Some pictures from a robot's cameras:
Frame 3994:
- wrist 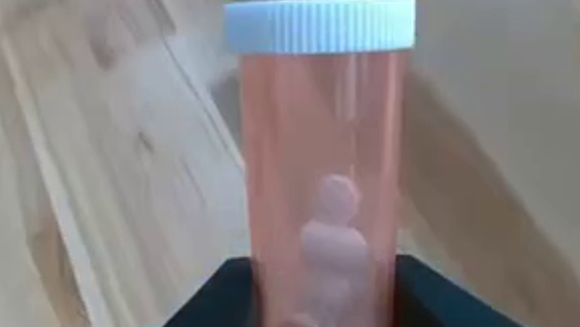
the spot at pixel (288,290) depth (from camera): 0.093 metres.
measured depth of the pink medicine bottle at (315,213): 0.091 metres.
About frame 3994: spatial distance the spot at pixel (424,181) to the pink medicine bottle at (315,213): 0.181 metres.
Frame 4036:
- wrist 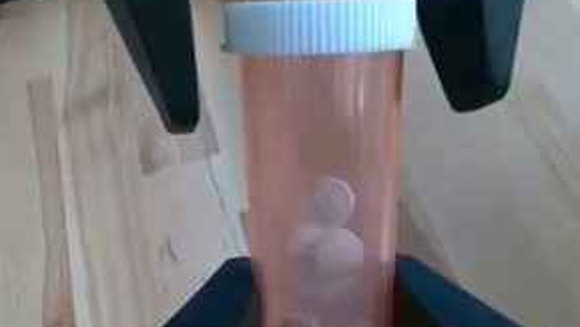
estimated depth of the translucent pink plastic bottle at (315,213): 0.091 metres.
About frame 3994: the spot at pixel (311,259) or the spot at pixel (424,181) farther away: The spot at pixel (424,181).
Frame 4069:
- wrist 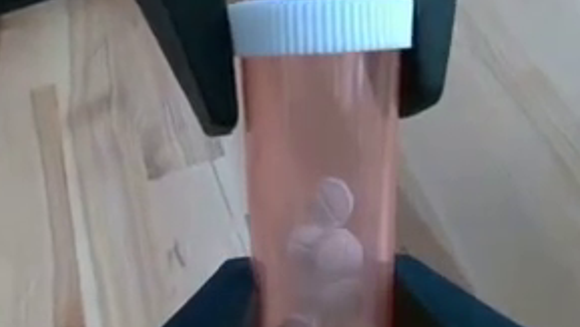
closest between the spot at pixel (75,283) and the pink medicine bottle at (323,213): The pink medicine bottle at (323,213).
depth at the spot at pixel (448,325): 0.079 metres.
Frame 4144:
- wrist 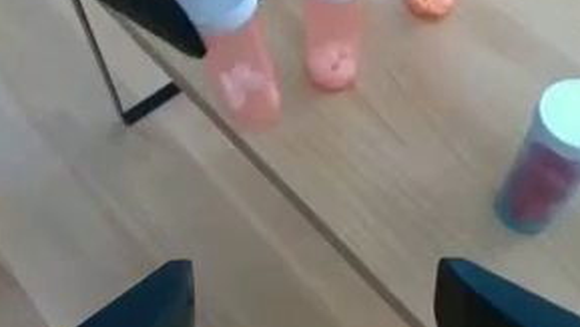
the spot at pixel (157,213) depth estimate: 0.417 metres.
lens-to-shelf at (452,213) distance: 0.251 metres.
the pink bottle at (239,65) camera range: 0.236 metres.
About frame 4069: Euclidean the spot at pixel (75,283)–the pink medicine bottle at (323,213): 0.257 metres.
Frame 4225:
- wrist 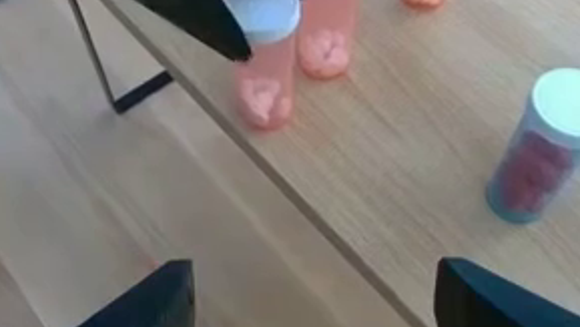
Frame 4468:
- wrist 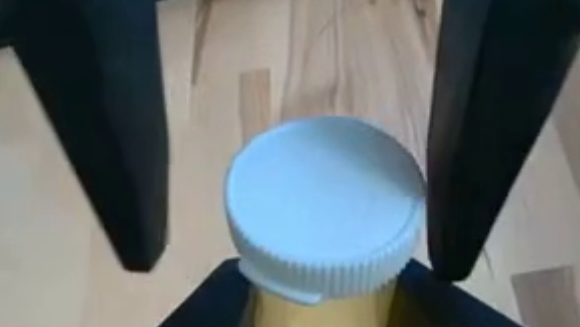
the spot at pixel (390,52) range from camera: 0.316 metres.
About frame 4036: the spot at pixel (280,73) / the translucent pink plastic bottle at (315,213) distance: 0.020 metres.
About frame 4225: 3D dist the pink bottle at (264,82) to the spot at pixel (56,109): 0.257 metres.
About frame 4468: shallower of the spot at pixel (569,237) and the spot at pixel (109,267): The spot at pixel (569,237).
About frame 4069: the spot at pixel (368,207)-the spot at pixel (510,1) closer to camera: The spot at pixel (368,207).
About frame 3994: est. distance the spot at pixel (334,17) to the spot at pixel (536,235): 0.192 metres.
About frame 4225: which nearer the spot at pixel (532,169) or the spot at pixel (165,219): The spot at pixel (532,169).
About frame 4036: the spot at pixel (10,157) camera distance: 0.363 metres.
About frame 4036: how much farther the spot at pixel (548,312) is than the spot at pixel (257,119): 0.192 metres.
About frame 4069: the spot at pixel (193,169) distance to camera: 0.348 metres.
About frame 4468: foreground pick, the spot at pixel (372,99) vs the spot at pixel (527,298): The spot at pixel (527,298).
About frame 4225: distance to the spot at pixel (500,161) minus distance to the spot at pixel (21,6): -0.262 metres.
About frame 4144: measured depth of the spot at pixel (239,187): 0.427 metres.
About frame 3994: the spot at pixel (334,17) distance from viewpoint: 0.083 metres.
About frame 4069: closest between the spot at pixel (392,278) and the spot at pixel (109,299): The spot at pixel (392,278).
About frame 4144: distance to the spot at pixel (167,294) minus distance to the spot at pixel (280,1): -0.225 metres.
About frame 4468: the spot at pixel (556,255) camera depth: 0.233 metres.
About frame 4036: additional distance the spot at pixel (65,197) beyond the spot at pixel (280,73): 0.256 metres.
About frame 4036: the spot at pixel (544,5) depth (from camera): 0.388 metres.
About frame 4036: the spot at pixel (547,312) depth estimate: 0.284 metres.
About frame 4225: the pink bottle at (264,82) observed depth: 0.247 metres.
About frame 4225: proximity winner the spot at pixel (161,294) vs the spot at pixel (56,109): The spot at pixel (161,294).
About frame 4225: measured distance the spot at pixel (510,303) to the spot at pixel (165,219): 0.340 metres.
